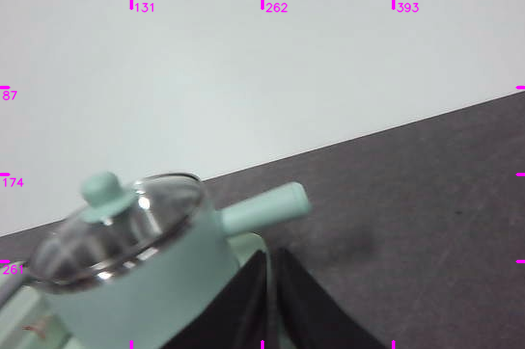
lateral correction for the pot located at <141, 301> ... left
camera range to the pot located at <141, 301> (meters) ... 0.321
